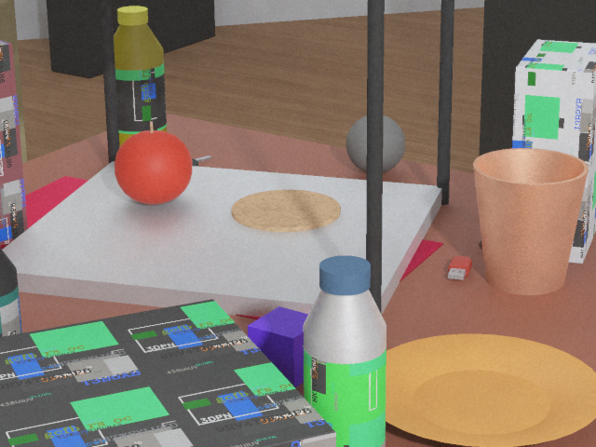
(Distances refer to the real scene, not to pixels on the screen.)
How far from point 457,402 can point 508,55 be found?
1.858 meters

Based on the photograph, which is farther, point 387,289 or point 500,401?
point 387,289

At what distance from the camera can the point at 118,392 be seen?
87.5 cm

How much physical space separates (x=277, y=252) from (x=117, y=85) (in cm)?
37.2

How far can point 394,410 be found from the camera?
93.1 centimetres

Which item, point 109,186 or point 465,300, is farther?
point 109,186

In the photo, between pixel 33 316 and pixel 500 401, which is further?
pixel 33 316

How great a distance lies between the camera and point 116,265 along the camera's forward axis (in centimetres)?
115.0

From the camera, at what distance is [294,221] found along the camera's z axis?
122.7 centimetres

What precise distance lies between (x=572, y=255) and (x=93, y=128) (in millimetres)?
2519

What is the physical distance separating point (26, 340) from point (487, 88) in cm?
194.8

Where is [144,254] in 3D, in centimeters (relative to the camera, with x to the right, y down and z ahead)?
(-12.3, 2.5, 117.2)

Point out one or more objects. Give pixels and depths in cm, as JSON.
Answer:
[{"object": "plate", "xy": [487, 390], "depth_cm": 97.2}, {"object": "ball", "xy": [389, 143], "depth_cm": 136.8}]

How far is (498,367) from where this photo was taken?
100.0cm

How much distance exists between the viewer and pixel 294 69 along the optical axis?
4080 mm

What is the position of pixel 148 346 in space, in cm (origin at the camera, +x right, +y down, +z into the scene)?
(-9.6, 7.9, 93.3)

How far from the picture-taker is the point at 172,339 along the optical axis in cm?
94.3

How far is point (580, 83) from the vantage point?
1.133 m
